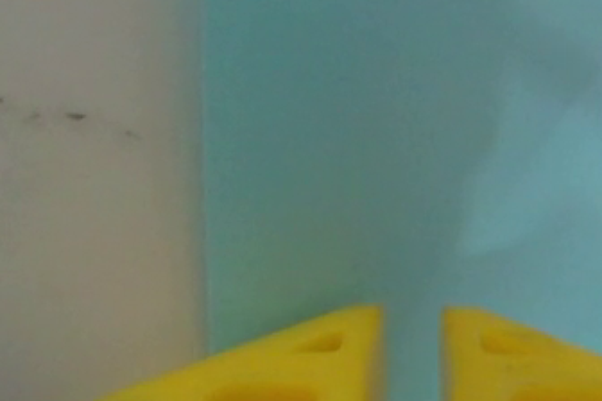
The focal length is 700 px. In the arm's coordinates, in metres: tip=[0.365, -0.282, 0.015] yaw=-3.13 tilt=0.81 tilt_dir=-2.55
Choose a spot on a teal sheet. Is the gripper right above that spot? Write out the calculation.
Teal sheet: pixel (443, 20)
Going straight down, the gripper lands at: (390, 331)
Gap right in the picture ≈ 0.009 m
Gap up in the picture ≈ 0.044 m
Picture right, in the arm's axes = (cos(yaw), sin(yaw)) = (cos(-3.13), sin(-3.13)) = (-1.000, -0.012)
Picture up, in the arm's axes = (-sin(yaw), cos(yaw)) = (0.012, -1.000)
Move = gap right × picture right + gap up × picture up = 0.009 × (-1.000, -0.012) + 0.044 × (0.012, -1.000) = (-0.008, -0.044) m
Goal = tip + move = (0.365, -0.282) + (-0.008, -0.044) = (0.357, -0.326) m
Distance to move = √((-0.008)² + (-0.044)²) = 0.045 m
Lined up (within 0.02 m)? 0.045 ≥ 0.02, so no
